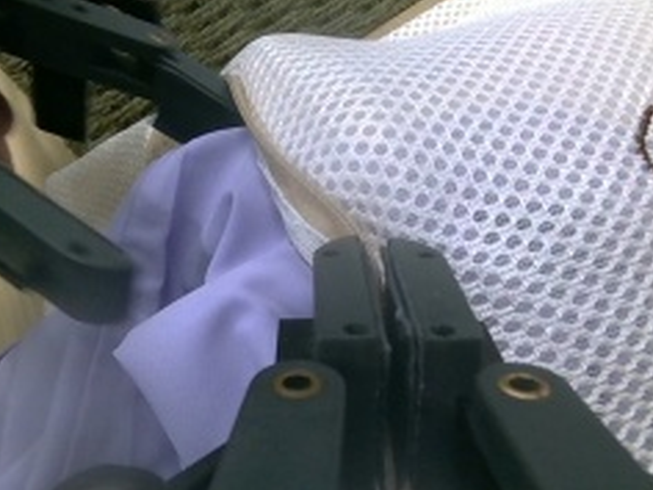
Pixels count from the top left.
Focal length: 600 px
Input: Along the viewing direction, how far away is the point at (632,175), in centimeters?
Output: 13.3 centimetres
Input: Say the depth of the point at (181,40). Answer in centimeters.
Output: 27.9 centimetres
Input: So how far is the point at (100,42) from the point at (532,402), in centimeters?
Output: 15.3 centimetres
